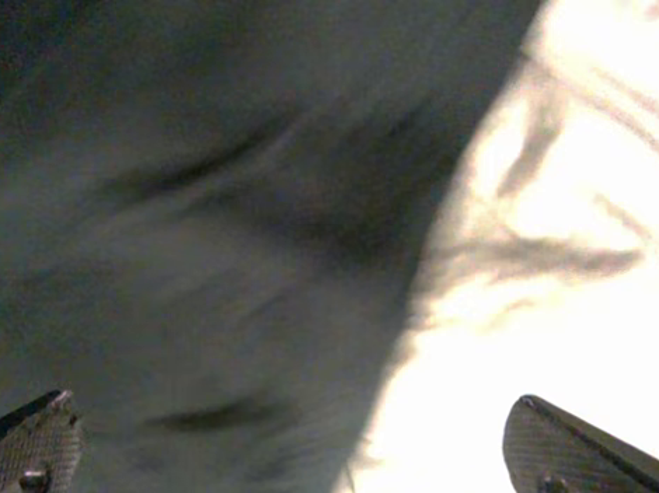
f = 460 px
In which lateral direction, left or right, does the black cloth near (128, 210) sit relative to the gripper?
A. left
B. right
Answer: A
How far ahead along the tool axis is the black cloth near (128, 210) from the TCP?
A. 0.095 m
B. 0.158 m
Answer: B
